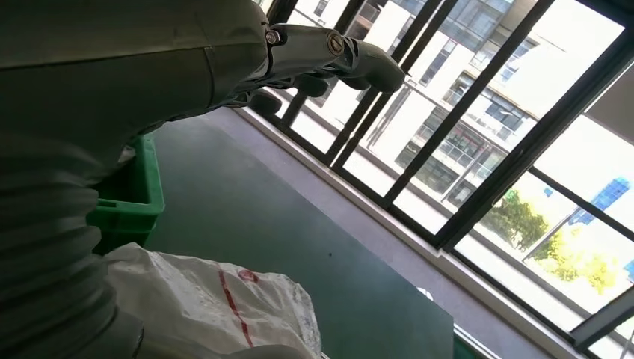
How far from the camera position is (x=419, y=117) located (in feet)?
6.61

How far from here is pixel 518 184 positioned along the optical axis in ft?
6.22

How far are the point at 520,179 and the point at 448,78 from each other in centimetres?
72.8

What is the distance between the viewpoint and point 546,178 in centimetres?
183.0

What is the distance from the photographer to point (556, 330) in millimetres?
1931

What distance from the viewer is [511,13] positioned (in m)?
1.74

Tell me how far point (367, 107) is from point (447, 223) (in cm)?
90.2

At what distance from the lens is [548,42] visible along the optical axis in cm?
170.0

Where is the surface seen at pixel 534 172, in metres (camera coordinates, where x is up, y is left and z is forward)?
(0.054, -1.247, 1.844)

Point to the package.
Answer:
(217, 303)

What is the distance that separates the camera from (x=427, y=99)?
1981mm

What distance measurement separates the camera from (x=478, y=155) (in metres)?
1.93

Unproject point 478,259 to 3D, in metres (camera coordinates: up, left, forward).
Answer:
(-0.495, -1.034, 2.058)

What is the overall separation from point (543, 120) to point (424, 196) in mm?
770

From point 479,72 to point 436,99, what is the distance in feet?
0.88
